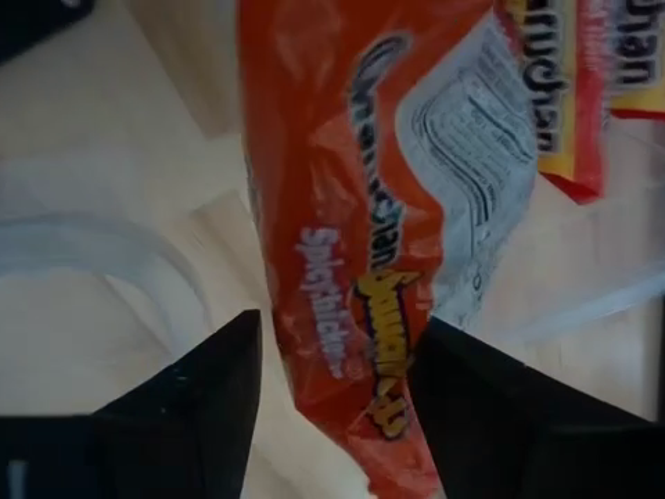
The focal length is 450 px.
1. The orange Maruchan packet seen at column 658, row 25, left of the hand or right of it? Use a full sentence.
Aligning the TCP with the orange Maruchan packet seen at column 658, row 25 requires a shift to the right.
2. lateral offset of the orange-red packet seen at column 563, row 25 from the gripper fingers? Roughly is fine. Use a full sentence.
Lining my fingers up with the orange-red packet seen at column 563, row 25 takes a sideways move of 85 mm to the right.
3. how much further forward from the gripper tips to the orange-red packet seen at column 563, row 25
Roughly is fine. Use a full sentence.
For the fingertips to be even with the orange-red packet seen at column 563, row 25, the arm must advance 82 mm.
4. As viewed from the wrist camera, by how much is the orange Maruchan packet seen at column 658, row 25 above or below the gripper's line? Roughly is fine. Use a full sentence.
Looking through the wrist camera, the vertical separation between the gripper's forward line and the orange Maruchan packet seen at column 658, row 25 is 79 mm up.
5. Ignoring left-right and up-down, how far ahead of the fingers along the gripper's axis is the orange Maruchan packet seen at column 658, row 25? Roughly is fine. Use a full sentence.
The approach depth from the fingertips to the orange Maruchan packet seen at column 658, row 25 is about 92 mm.
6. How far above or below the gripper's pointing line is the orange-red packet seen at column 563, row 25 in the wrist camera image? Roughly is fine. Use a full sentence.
Aligning the fingers with the orange-red packet seen at column 563, row 25, as seen in the wrist camera, takes a vertical move of 78 mm up.
